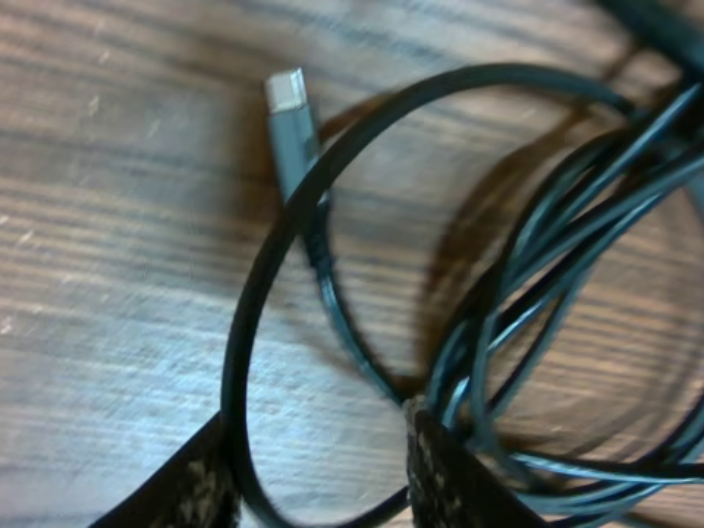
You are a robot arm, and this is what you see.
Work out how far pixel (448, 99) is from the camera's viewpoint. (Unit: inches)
around 4.3 inches
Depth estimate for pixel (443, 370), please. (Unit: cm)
around 12.6 centimetres
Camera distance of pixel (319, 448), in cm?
around 13.6 centimetres
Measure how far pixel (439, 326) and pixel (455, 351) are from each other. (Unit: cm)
around 0.8 centimetres
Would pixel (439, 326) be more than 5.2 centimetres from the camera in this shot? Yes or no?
yes
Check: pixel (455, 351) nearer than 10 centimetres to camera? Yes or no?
no
